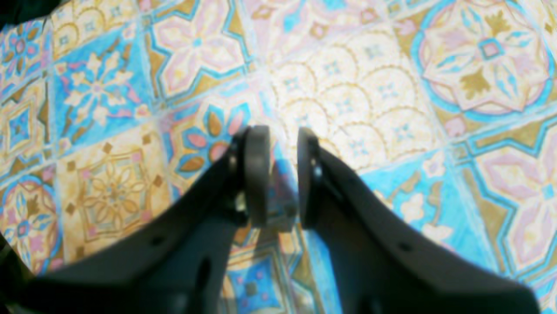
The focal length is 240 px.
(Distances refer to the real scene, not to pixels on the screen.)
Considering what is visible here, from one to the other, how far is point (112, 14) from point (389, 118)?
0.238m

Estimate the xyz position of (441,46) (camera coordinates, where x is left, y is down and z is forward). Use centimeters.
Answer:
(-10.2, -7.0, 14.8)

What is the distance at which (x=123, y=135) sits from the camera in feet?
0.600

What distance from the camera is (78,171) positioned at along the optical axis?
0.610 ft

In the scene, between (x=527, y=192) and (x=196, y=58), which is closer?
(x=527, y=192)

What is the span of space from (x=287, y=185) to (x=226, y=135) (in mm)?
55

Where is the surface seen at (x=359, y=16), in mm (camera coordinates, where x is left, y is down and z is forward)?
(-55, -95, 160)

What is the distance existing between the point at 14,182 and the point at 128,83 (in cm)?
13.0

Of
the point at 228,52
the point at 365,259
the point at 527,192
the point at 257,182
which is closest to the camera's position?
the point at 365,259

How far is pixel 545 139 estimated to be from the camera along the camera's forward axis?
130 mm

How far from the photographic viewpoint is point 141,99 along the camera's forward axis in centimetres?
18.4

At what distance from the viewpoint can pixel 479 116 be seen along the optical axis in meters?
0.138

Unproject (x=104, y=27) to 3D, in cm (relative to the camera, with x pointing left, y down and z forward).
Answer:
(14.7, -11.0, 20.0)

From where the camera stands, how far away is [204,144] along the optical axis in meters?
0.169

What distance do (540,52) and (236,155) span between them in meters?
0.186

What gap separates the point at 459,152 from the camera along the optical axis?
138mm

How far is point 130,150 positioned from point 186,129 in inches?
1.88

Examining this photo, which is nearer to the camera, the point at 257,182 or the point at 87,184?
the point at 257,182

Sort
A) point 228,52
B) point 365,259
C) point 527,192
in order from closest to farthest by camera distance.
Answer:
1. point 365,259
2. point 527,192
3. point 228,52

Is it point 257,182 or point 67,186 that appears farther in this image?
point 67,186

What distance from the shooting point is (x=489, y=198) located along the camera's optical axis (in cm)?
13.1

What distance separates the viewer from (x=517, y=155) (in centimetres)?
13.2

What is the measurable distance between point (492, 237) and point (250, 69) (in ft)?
0.584
